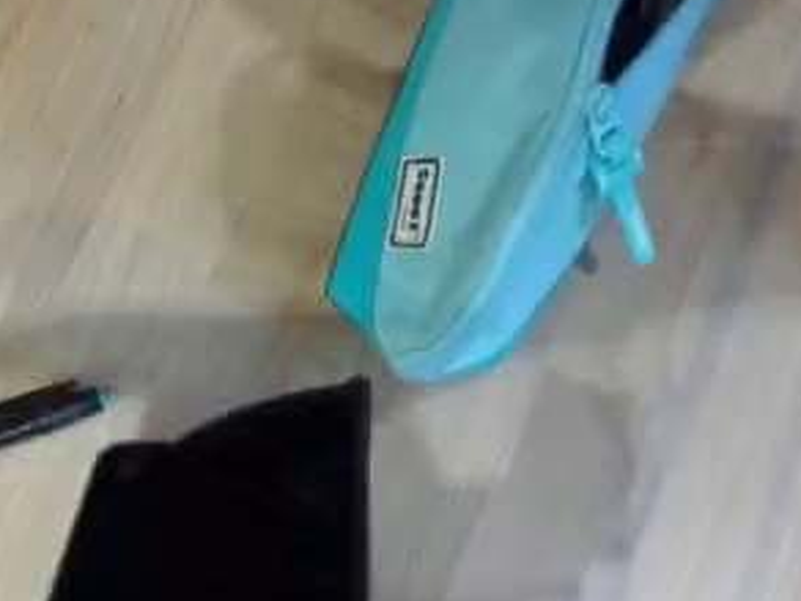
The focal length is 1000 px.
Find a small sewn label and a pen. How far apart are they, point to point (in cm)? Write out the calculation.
Small sewn label: pixel (421, 168), depth ≈ 35.6 cm
Pen: pixel (48, 410), depth ≈ 36.3 cm
Offset across the image ≈ 16.1 cm
Depth offset = 36.3 - 35.6 = 0.7 cm
Distance = sqrt(offset across the image^2 + depth offset^2) = sqrt(16.1^2 + 0.7^2) = 16.1 cm
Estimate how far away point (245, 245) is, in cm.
38.9
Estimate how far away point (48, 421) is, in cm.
36.3
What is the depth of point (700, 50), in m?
0.42
